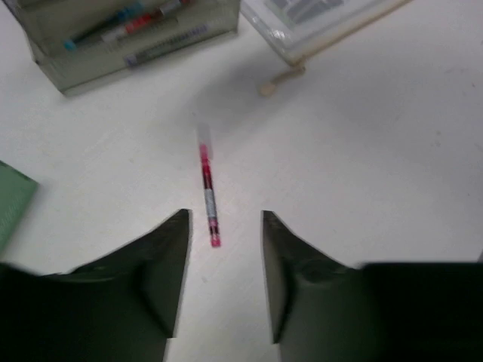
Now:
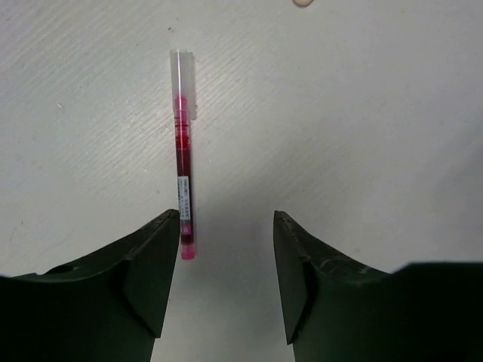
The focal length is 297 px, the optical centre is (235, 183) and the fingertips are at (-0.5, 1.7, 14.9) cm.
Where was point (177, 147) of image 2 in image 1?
[203, 173]
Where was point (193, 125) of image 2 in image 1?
[212, 161]
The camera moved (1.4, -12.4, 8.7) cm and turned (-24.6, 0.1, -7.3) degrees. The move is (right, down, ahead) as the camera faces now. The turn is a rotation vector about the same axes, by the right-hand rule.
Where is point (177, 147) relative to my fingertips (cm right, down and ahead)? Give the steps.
Match in image 1: (203, 173)
Lens distortion: small
Corrected for the turn = (203, 173) rotated by (24.6, -0.1, 7.3) degrees = (209, 30)
Parallax in y = 30 − 147 = -117 px
Pixels from centre = 30 − 183 = -153 px
Depth = (focal length × move down − pixels from centre × move ahead) ÷ parallax = (297 × (-12.4) − (-153) × 8.7) ÷ (-117) = (-3682.8 − (-1331.1)) ÷ (-117) = -2351.7 ÷ (-117) = 20.1 cm
Right of the camera = (x − centre x) × depth ÷ focal length = (177 − 235) × 20.1 ÷ 297 = -3.9 cm
Down from the camera = (y − centre y) × depth ÷ focal length = (147 − 183) × 20.1 ÷ 297 = -2.4 cm
From the fingertips = (right, down, depth) − fingertips = (-3.9, -2.4, 20.1) − (-0.5, 1.7, 14.9) = (-3.4, -4.1, 5.2) cm
Between the fingers? no
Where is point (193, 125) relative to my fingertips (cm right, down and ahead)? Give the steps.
Match in image 1: (212, 161)
Lens distortion: small
Corrected for the turn = (212, 161) rotated by (24.6, -0.1, 7.3) degrees = (221, 16)
Parallax in y = 16 − 125 = -109 px
Pixels from centre = 16 − 183 = -167 px
Depth = (focal length × move down − pixels from centre × move ahead) ÷ parallax = (297 × (-12.4) − (-167) × 8.7) ÷ (-109) = (-3682.8 − (-1452.9)) ÷ (-109) = -2229.9 ÷ (-109) = 20.5 cm
Right of the camera = (x − centre x) × depth ÷ focal length = (193 − 235) × 20.5 ÷ 297 = -2.9 cm
Down from the camera = (y − centre y) × depth ÷ focal length = (125 − 183) × 20.5 ÷ 297 = -4.0 cm
From the fingertips = (right, down, depth) − fingertips = (-2.9, -4.0, 20.5) − (-0.5, 1.7, 14.9) = (-2.4, -5.7, 5.6) cm
Between the fingers? no
